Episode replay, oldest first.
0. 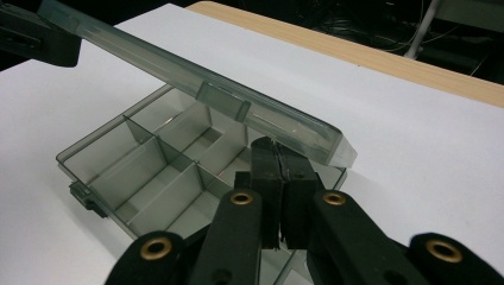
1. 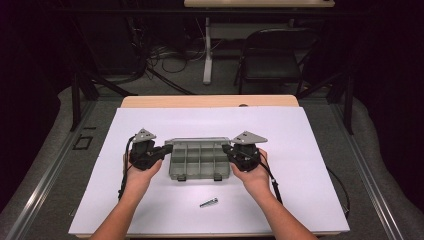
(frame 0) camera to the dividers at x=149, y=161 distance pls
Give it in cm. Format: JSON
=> {"estimate_cm": 22.6}
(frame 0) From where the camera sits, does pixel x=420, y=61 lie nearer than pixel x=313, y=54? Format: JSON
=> {"estimate": false}
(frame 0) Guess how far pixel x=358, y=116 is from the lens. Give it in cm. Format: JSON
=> {"estimate_cm": 28.7}
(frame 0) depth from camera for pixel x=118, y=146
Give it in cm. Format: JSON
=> {"estimate_cm": 24.7}
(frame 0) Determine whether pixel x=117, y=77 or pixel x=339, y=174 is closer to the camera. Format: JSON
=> {"estimate": "pixel x=339, y=174"}
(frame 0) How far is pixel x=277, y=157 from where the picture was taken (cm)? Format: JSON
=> {"estimate_cm": 7.8}
